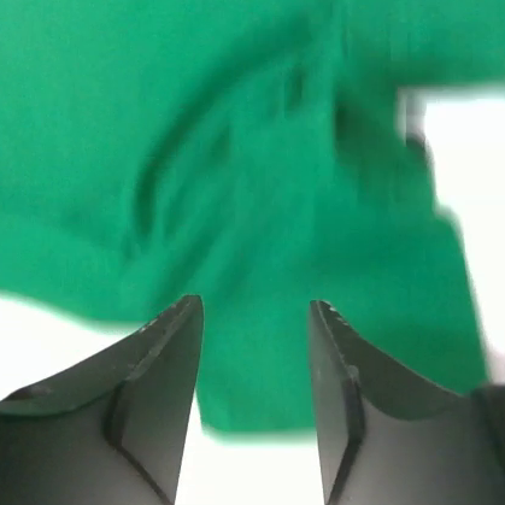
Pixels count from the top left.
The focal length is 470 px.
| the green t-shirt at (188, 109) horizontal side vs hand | Left. |
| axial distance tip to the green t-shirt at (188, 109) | 0.165 metres. |
